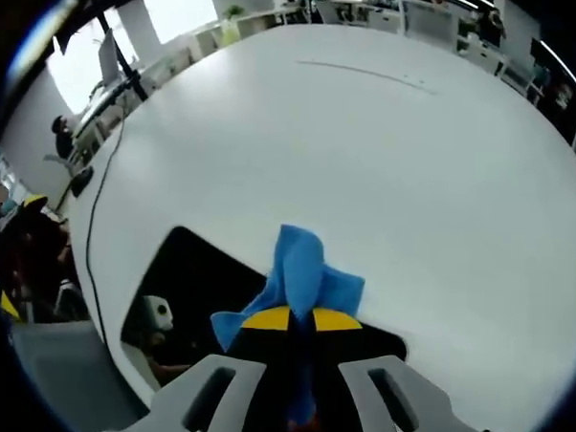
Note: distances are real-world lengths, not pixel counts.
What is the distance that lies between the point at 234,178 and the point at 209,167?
0.140 ft

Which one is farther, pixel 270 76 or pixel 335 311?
pixel 270 76

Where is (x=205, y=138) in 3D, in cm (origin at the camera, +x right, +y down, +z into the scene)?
(-11.2, -10.6, 24.3)

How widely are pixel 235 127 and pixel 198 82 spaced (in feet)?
0.988

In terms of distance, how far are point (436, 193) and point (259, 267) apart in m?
0.171

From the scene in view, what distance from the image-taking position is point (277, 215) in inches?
6.58

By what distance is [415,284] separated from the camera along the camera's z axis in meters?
0.121

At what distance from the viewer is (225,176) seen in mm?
199

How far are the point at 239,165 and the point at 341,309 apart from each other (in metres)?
0.166

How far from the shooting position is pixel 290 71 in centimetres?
31.3

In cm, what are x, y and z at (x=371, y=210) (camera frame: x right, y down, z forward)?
(6.8, -0.4, 15.5)

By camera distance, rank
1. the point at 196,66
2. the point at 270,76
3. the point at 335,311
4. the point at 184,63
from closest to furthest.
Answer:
the point at 335,311, the point at 270,76, the point at 196,66, the point at 184,63

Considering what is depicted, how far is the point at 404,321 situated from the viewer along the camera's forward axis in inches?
4.36

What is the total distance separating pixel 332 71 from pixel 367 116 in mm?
163

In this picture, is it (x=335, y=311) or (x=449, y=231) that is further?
(x=449, y=231)

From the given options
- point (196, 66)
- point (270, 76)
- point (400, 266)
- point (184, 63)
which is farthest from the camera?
point (184, 63)

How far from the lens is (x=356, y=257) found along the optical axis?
14.0 cm

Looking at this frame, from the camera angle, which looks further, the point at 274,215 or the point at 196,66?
the point at 196,66

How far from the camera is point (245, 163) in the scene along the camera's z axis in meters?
0.203

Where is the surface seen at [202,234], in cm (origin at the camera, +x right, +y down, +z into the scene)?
(-7.7, 1.7, 17.0)

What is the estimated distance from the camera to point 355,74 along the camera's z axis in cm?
28.0

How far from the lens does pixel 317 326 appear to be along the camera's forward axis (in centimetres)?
8.3

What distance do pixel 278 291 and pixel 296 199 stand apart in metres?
0.083
